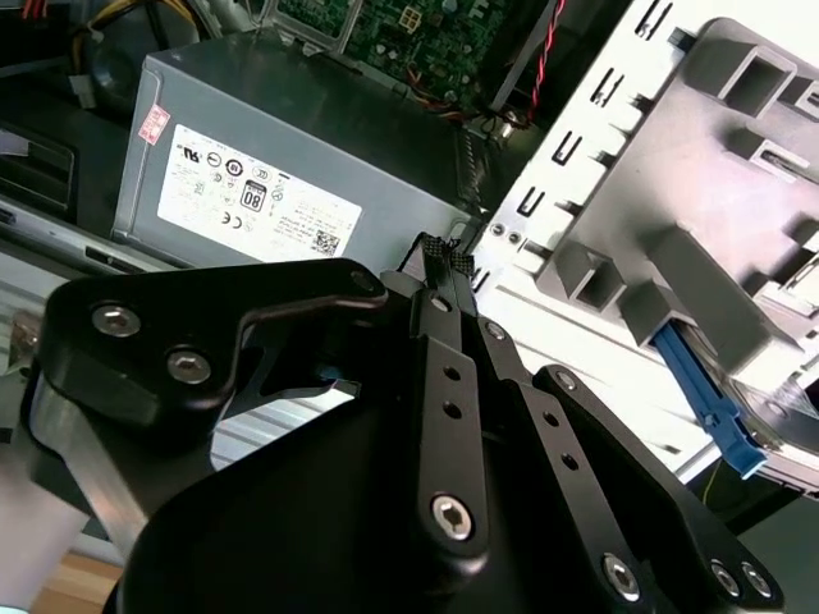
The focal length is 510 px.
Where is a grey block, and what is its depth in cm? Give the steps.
Position in the image: (746, 76)
Opposite edges: (706, 53), (780, 94)
Span in pixels = √((780 − 706)² + (94 − 53)²) = 85 px
True span ≈ 4.8 cm
Distance = focal length × true span ÷ span in pixels = 510 × 4.8 ÷ 85 = 28.8 cm
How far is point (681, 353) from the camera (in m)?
0.337
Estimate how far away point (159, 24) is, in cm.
30.7
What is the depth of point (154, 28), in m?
0.305
